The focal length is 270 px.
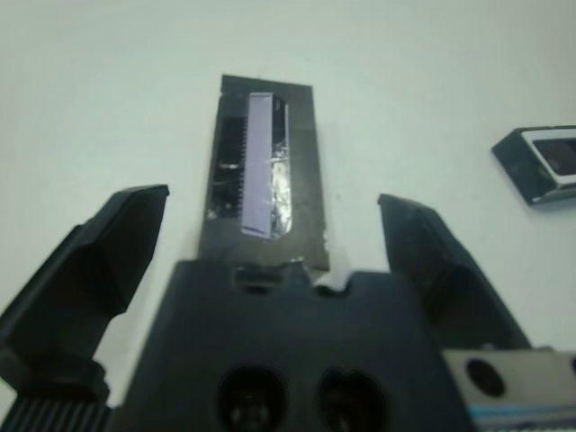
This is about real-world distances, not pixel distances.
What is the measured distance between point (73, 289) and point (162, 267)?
5.8 cm

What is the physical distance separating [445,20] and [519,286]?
0.899 ft

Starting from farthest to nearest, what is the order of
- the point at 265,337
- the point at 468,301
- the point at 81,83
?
the point at 81,83, the point at 468,301, the point at 265,337

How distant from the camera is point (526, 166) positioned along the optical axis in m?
0.168

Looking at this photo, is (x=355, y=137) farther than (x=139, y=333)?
Yes

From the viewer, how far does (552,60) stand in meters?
0.271

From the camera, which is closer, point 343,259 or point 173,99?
point 343,259

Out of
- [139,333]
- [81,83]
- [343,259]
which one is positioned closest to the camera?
[139,333]

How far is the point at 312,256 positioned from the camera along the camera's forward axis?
0.108 metres

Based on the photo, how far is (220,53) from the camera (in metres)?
0.195

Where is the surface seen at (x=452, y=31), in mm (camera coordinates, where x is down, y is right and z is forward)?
(-185, 179, 259)

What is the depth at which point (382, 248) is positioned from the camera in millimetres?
142

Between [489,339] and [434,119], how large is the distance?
0.594ft

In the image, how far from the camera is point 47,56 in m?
0.171

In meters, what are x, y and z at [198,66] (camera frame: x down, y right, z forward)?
(-0.106, -0.052, 0.186)

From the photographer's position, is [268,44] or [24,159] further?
[268,44]

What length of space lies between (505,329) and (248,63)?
206 millimetres

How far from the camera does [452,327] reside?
7.0cm

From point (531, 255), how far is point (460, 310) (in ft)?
0.436

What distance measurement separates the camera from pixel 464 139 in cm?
19.0

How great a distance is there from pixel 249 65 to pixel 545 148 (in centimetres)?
20.6

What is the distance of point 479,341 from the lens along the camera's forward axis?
0.062m

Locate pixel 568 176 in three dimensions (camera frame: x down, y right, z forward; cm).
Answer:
(-2.5, 18.2, 15.7)
